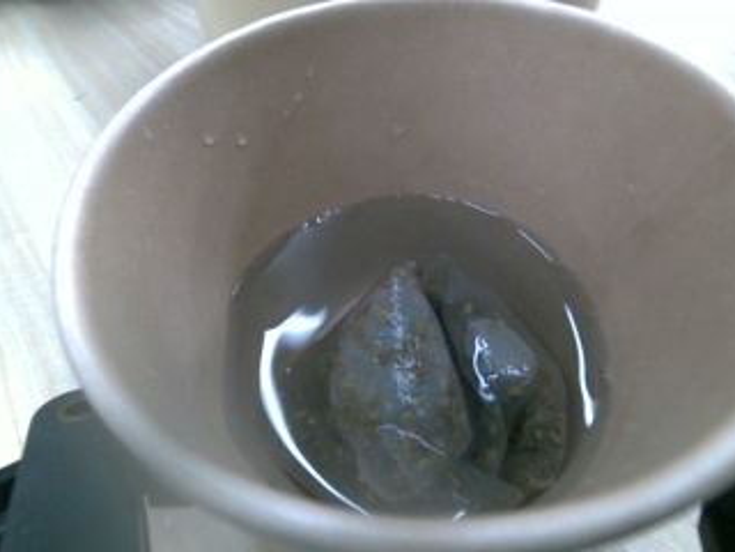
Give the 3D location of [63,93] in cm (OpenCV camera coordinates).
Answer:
(-14.1, -8.5, 22.4)

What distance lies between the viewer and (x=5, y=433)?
0.120 meters

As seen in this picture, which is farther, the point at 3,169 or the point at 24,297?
the point at 3,169

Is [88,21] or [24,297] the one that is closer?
[24,297]

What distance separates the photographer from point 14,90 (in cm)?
23.0

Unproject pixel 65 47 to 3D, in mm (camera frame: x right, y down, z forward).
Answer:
(-160, -121, 256)

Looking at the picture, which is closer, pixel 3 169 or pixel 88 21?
pixel 3 169

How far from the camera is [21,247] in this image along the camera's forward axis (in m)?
0.162

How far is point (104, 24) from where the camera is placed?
0.271m

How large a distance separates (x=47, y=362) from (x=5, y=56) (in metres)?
0.211

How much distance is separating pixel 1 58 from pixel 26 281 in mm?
174

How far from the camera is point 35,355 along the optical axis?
5.30 inches

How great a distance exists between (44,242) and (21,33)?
0.611 ft

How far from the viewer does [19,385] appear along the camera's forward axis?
0.129 meters

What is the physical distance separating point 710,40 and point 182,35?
0.816 ft

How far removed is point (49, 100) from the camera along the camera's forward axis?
221mm

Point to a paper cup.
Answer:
(439, 277)

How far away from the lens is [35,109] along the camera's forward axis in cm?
21.7
